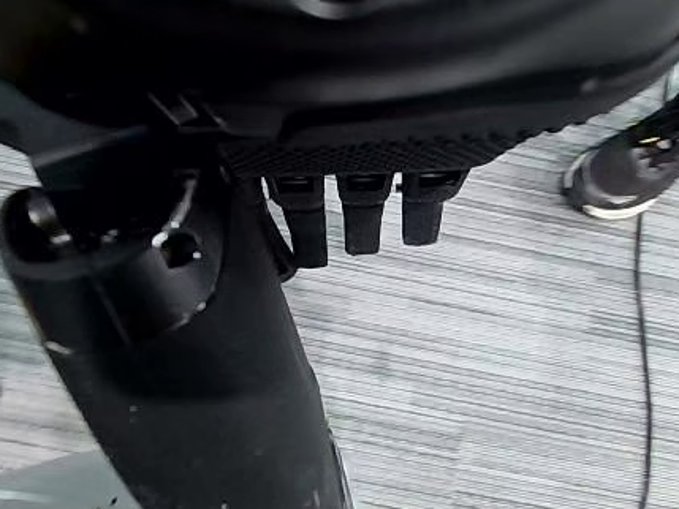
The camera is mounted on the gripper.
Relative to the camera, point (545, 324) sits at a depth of 63.7 centimetres.
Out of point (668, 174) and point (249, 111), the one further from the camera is point (668, 174).
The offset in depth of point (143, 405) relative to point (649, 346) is -57.2 centimetres.
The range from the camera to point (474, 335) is 62.7 centimetres.
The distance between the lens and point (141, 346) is 6.2 centimetres.
